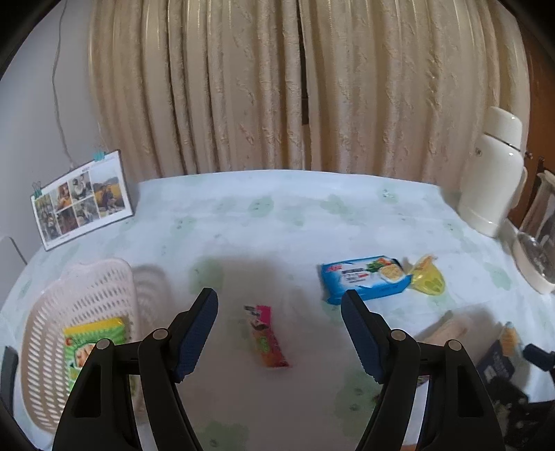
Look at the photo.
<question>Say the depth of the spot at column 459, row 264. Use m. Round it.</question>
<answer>0.22m</answer>
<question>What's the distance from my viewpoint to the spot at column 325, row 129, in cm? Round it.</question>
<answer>75cm</answer>
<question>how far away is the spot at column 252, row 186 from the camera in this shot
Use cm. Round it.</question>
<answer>40cm</answer>
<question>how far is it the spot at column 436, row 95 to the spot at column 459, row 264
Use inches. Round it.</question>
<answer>30in</answer>
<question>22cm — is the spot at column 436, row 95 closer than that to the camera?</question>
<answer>no</answer>
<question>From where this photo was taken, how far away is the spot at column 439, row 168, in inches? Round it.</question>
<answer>29in</answer>
